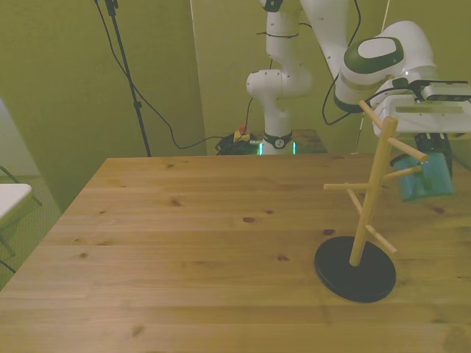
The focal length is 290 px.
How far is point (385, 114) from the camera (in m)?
0.53
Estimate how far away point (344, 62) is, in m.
0.59
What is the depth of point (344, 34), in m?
0.72
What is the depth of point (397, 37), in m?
0.58
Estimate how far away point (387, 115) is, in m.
0.52
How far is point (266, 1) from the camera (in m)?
0.81
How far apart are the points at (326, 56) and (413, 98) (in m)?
0.27
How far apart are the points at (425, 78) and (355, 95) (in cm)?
13.5
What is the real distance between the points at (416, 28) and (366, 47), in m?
0.11
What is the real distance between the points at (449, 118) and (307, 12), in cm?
41.1
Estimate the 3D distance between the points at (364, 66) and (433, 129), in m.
0.17
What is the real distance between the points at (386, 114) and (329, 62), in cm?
27.3
